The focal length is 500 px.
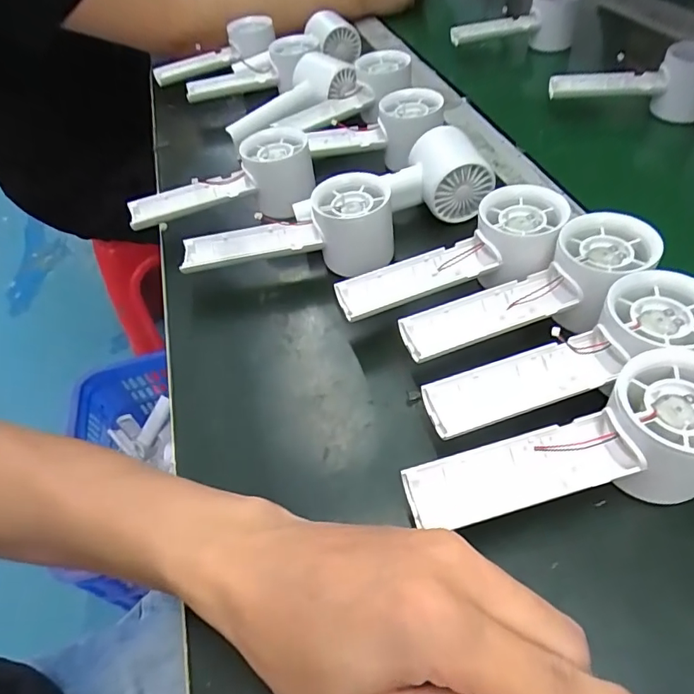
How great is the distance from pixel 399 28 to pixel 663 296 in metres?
0.707

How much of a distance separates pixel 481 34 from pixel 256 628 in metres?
0.703

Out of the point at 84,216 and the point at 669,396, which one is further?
the point at 84,216

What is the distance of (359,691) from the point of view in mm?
141

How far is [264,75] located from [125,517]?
531mm

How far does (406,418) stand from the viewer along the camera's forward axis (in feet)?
0.958

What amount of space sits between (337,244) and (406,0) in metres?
0.654

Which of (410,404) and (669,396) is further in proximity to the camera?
(410,404)

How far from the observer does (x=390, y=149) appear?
0.459 m

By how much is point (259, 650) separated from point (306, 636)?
0.072ft

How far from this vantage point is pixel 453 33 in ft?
1.986

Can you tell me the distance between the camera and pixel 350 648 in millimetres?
141

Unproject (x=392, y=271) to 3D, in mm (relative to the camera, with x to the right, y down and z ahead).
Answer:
(31, -51, 337)

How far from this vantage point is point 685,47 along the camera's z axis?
0.467 m

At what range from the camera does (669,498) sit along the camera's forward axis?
23.5cm

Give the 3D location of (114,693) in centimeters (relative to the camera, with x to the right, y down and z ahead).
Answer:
(-15.2, 22.8, 32.9)

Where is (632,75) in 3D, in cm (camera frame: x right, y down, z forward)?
(28.4, -27.0, 48.7)

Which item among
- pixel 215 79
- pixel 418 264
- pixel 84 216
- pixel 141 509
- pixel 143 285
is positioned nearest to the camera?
pixel 141 509

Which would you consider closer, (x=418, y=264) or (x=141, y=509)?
(x=141, y=509)

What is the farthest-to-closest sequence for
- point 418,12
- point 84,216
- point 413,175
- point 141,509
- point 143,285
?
point 143,285 > point 84,216 > point 418,12 > point 413,175 > point 141,509

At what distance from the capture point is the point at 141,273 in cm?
106.4

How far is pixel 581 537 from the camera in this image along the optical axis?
0.235 m

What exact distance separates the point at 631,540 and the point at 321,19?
0.633 m
